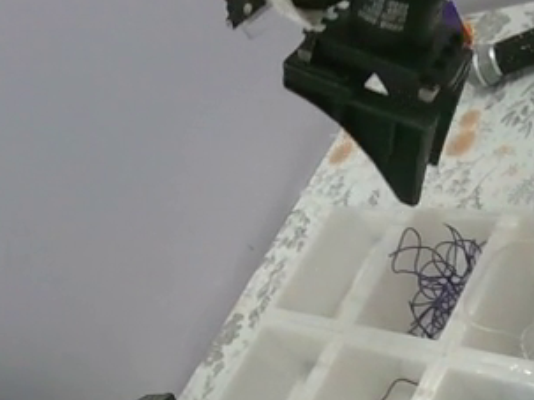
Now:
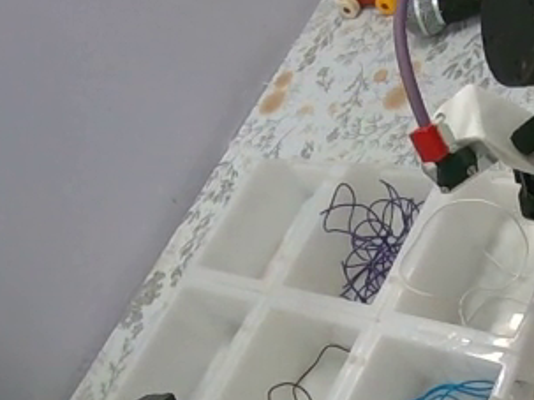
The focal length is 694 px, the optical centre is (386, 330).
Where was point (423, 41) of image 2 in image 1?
[482, 91]
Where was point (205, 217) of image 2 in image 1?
[280, 262]
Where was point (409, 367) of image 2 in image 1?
[474, 398]
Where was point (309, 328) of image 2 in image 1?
[379, 363]
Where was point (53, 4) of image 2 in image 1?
[146, 75]
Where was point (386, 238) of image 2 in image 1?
[451, 278]
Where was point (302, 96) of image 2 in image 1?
hidden
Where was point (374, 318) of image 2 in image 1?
[440, 352]
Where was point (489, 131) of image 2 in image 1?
moved
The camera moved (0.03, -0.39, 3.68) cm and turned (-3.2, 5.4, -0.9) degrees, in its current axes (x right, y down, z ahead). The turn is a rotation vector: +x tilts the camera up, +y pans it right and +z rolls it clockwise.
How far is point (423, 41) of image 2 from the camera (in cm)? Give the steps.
Same point in image 1: (482, 91)
Lens distortion: small
With the camera's turn undone = (482, 91) rotated by (3.2, -5.4, 0.9) degrees = (421, 50)
Parallax in y = 50 - 41 = 9 px, too small to triangulate
Depth ≈ 80.2 cm
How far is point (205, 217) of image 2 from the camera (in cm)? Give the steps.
Same point in image 1: (280, 262)
Lens distortion: small
With the camera's turn undone = (280, 262) rotated by (3.2, -5.4, 0.9) degrees = (212, 219)
Parallax in x = 212 - 205 = 7 px, too small to triangulate
Depth ≈ 83.6 cm
